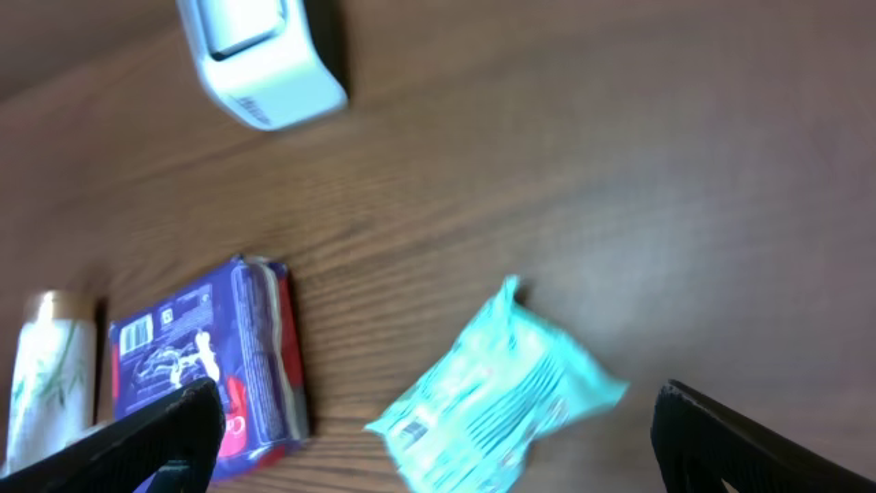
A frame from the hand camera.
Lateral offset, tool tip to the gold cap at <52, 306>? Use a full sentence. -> I need to move sideways to line up with the gold cap at <52, 306>, and the move is 12.6 inches to the left.
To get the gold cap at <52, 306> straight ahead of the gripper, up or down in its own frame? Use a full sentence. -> In the gripper frame, pointing straight at the gold cap at <52, 306> requires the gripper to move down.
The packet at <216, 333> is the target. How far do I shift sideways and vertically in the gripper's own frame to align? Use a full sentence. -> To line the gripper up with the packet at <216, 333> in its own frame, it should move 5.2 inches to the left and 3.5 inches down.
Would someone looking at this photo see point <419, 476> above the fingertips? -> No.
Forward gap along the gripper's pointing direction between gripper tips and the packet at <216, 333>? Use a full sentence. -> In the gripper's forward direction, the gap from the tips to the packet at <216, 333> measures 5.8 inches.
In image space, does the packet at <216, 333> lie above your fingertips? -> Yes.
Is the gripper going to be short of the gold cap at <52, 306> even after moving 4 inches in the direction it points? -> yes
